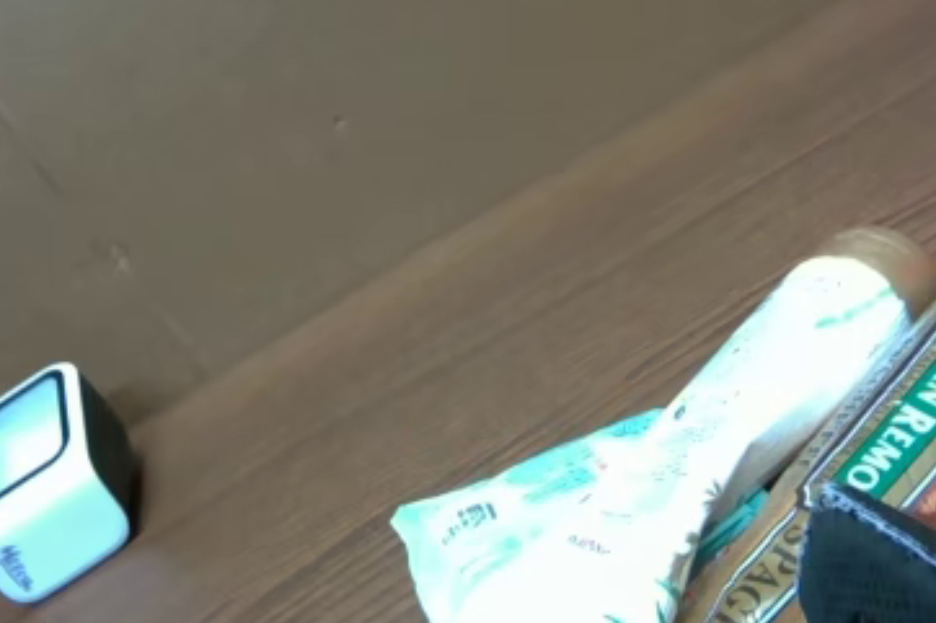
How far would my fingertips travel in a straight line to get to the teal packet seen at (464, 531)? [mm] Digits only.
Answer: 235
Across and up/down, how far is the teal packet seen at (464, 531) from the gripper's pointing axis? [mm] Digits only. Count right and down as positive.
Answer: 26, 164
